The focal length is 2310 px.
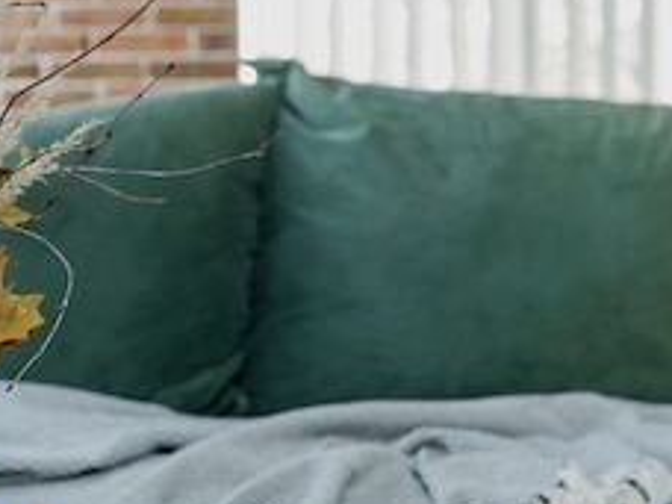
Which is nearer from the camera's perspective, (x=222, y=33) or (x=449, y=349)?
(x=449, y=349)

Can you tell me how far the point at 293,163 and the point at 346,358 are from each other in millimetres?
278

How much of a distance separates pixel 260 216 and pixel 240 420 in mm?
301

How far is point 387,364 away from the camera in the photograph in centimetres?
291

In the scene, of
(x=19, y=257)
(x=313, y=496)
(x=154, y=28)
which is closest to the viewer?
(x=313, y=496)

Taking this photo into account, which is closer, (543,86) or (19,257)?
(19,257)

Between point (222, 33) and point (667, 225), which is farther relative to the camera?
point (222, 33)

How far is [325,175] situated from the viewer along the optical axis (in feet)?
9.83

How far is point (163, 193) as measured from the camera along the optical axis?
2943 millimetres

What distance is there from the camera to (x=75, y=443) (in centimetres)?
260

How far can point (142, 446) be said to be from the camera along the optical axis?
8.49ft

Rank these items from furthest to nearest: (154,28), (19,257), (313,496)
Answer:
(154,28) > (19,257) > (313,496)

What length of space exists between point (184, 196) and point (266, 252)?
142mm

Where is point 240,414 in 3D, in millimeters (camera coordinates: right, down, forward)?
(-123, 209, 2971)

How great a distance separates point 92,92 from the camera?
278 inches

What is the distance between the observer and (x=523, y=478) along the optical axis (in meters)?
2.42

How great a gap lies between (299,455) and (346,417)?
0.20 meters

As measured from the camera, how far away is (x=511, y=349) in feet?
9.57

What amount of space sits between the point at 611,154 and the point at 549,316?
9.3 inches

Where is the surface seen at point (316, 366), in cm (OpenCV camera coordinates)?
(-2, 15, 294)

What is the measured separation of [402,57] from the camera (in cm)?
738

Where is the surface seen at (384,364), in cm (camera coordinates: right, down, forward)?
(6, 14, 292)

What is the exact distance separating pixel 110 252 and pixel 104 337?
109 millimetres
